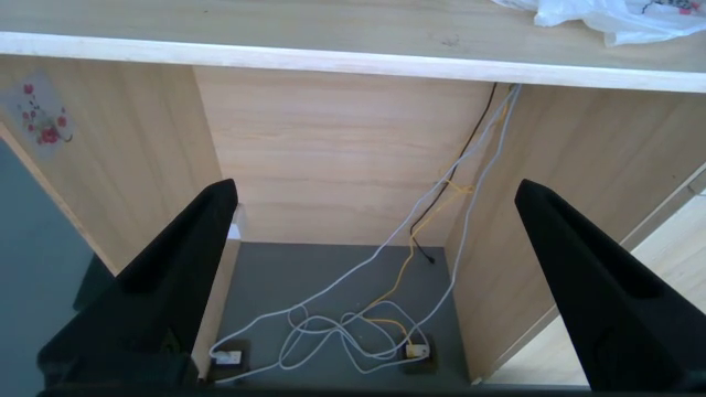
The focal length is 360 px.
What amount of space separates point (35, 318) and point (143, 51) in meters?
1.200

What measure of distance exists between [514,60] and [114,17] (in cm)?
35.8

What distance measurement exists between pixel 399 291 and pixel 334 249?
27.3cm

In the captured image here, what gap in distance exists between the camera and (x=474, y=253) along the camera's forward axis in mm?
1092

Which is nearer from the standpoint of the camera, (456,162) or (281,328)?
(456,162)

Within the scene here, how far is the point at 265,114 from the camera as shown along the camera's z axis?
3.102 ft

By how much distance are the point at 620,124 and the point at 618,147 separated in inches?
1.42

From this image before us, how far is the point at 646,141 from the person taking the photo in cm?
52.9

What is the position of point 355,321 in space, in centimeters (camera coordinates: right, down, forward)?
(0.3, 35.9, 118.8)

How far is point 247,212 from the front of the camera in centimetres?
122.0

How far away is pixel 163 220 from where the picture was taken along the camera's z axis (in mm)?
756

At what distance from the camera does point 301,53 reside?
305 millimetres

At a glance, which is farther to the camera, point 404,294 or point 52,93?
point 404,294

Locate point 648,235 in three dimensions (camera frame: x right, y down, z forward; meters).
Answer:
(0.407, 0.036, 0.518)

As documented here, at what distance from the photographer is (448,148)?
3.388 feet

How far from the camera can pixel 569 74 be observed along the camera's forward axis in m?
0.320

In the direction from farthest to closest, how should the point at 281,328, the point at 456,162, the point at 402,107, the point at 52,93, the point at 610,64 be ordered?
the point at 281,328 > the point at 456,162 > the point at 402,107 > the point at 52,93 > the point at 610,64

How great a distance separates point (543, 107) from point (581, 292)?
79.9cm

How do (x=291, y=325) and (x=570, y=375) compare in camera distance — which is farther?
(x=291, y=325)

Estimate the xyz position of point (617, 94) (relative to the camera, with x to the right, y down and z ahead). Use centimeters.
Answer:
(41.8, -18.4, 59.2)

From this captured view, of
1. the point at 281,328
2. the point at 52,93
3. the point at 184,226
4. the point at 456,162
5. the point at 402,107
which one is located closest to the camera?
the point at 184,226

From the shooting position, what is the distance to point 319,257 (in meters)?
1.319

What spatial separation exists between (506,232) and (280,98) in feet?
2.120
